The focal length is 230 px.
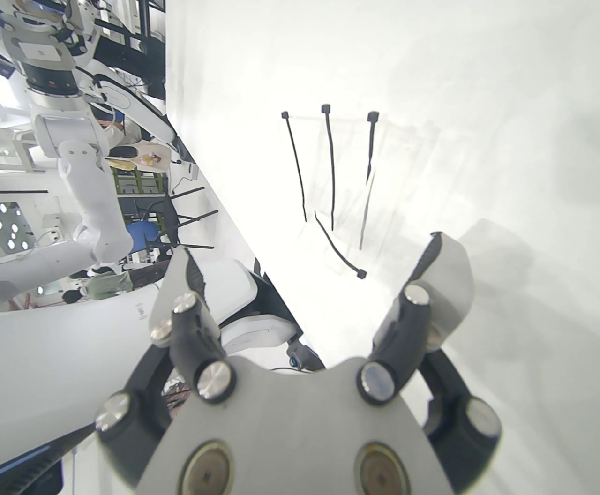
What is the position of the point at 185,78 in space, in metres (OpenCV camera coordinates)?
(-0.249, -0.327, 0.437)

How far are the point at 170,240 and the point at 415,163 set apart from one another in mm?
2521

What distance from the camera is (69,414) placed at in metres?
0.30

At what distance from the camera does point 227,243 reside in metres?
2.28

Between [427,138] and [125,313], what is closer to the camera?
[427,138]

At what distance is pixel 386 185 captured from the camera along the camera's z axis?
0.15 meters

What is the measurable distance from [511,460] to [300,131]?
0.914ft

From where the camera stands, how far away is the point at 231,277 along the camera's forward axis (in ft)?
1.74

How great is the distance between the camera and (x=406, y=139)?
0.456 feet

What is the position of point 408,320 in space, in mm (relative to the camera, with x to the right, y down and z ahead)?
(33, 27, 67)

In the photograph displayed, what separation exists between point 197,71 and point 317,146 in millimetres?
355

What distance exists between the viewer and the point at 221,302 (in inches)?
18.91

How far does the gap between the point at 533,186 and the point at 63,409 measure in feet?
1.88

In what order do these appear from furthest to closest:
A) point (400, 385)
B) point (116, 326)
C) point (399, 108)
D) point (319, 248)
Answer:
1. point (116, 326)
2. point (319, 248)
3. point (399, 108)
4. point (400, 385)

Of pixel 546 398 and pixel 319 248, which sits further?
pixel 319 248

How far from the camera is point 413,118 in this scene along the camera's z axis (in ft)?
0.44

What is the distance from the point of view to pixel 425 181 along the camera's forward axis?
0.13m
